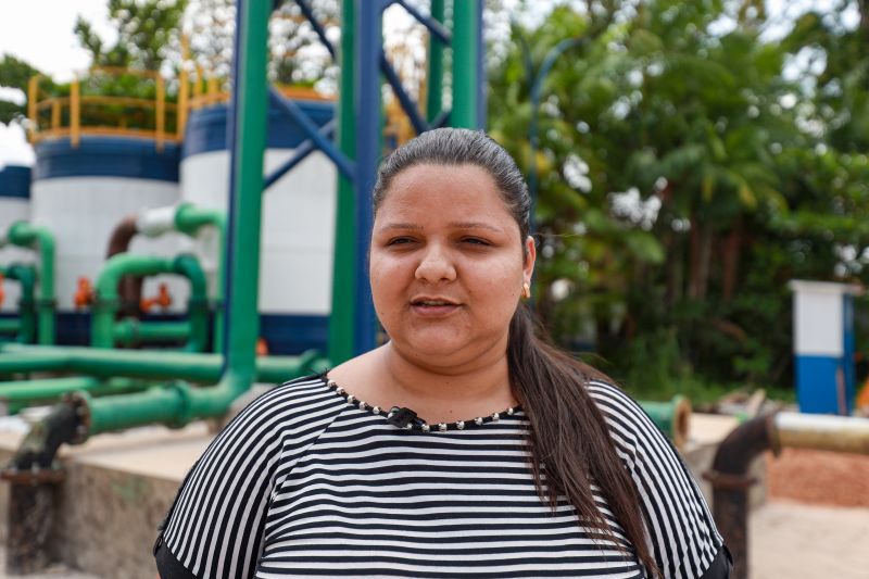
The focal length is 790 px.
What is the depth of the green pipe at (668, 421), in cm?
405.9
